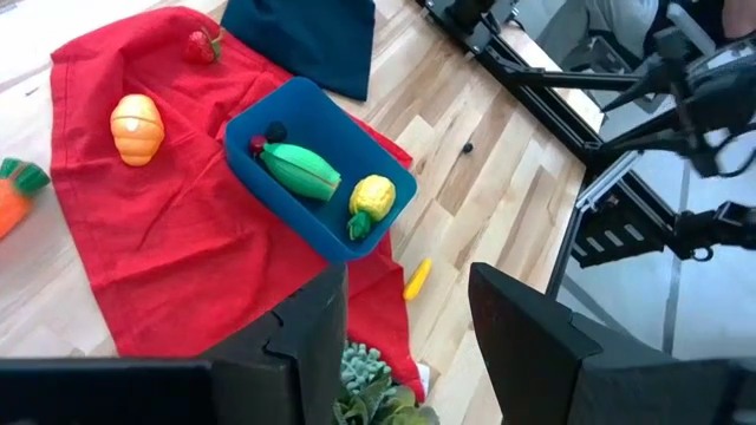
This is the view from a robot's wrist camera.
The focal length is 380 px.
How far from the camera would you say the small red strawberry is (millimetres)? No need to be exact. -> 430 millimeters
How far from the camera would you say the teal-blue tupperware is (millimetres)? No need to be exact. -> 452 millimeters
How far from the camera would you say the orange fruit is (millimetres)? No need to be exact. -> 360 millimeters
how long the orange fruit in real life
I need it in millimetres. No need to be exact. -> 68 millimeters
